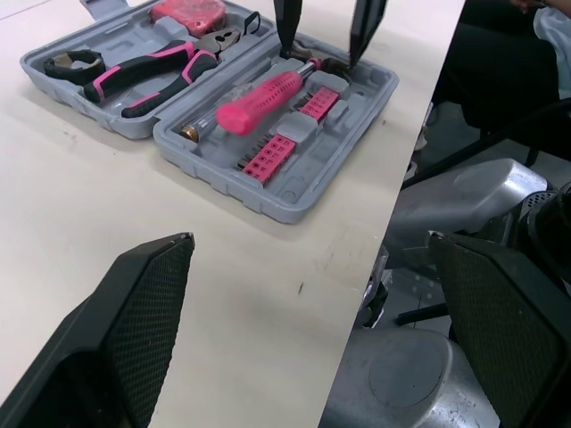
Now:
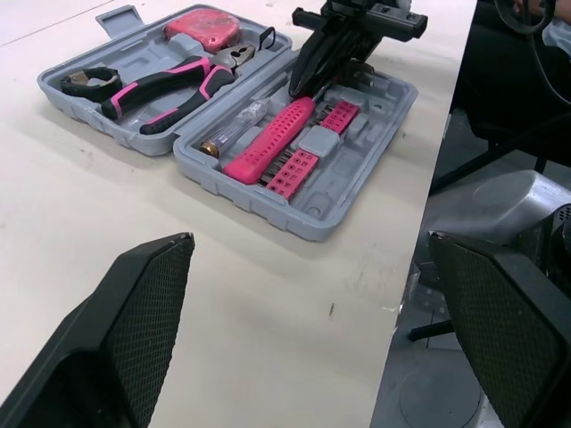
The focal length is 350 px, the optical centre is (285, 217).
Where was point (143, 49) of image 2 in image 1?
[128, 32]
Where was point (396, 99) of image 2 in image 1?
[377, 86]
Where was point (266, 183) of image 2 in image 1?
[242, 167]
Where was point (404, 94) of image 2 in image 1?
[385, 82]
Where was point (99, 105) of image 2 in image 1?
[81, 88]
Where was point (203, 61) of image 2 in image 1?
[187, 45]
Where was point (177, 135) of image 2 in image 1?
[158, 119]
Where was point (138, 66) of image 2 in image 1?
[123, 49]
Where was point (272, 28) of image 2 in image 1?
[257, 13]
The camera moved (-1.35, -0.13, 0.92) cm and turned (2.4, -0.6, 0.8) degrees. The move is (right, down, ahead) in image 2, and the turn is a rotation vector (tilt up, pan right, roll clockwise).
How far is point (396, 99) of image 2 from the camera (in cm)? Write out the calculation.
Same point in image 1: (377, 86)
Lens distortion: small
Corrected for the turn = (377, 86) rotated by (-2.4, 0.6, -0.8) degrees = (378, 101)
Parallax in x = 378 - 396 = -18 px
Pixels from centre = 378 - 285 = 93 px
Depth = (focal length * move right - pixels from centre * move ahead) / parallax = (350 * (-1.35) - 93 * 0.92) / (-18) = (-472.5 - 85.56) / (-18) = -558.06 / (-18) = 31.0 cm
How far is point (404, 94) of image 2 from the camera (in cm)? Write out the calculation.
Same point in image 1: (385, 82)
Lens distortion: small
Corrected for the turn = (385, 82) rotated by (-2.4, 0.6, -0.8) degrees = (386, 97)
Parallax in x = 386 - 404 = -18 px
Pixels from centre = 386 - 285 = 101 px
Depth = (focal length * move right - pixels from centre * move ahead) / parallax = (350 * (-1.35) - 101 * 0.92) / (-18) = (-472.5 - 92.92) / (-18) = -565.42 / (-18) = 31.4 cm
